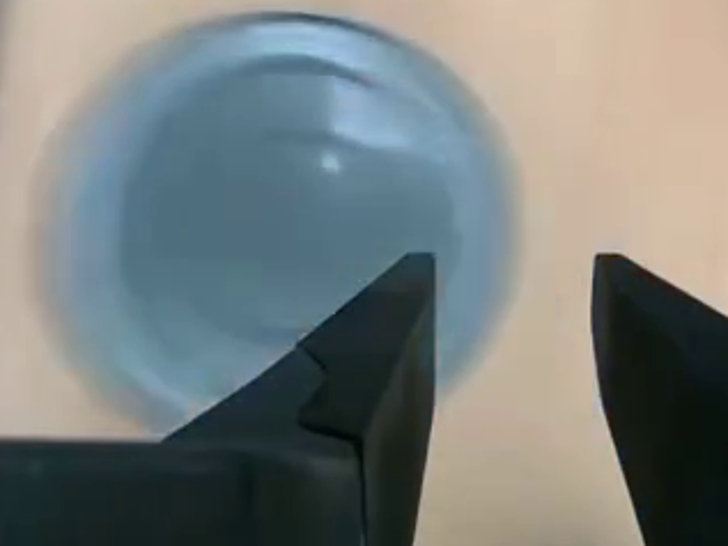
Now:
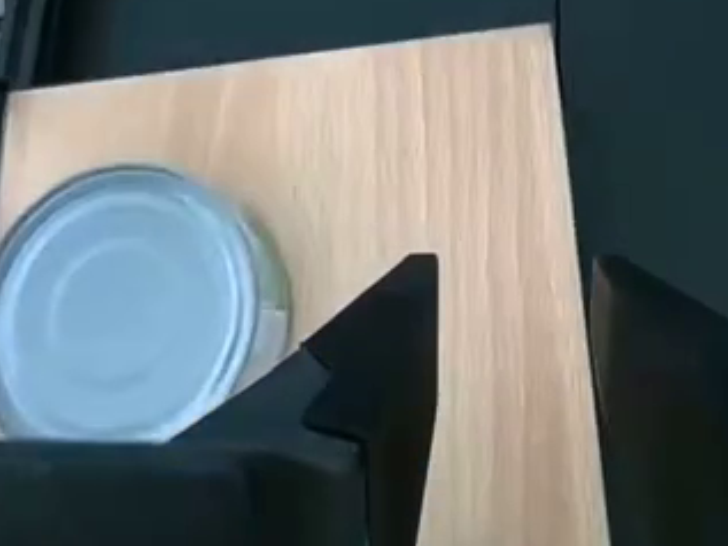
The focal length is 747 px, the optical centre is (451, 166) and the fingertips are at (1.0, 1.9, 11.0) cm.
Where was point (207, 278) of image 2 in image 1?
[402, 185]
